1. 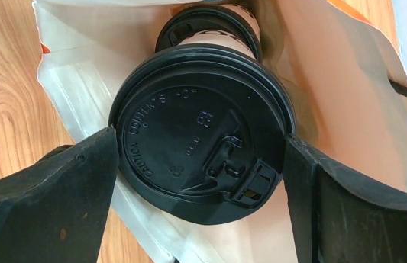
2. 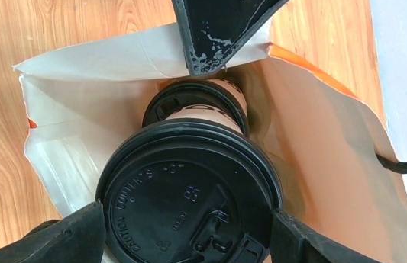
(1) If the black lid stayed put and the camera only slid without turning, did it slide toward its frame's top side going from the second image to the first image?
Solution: no
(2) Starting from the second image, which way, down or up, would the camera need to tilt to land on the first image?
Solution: down
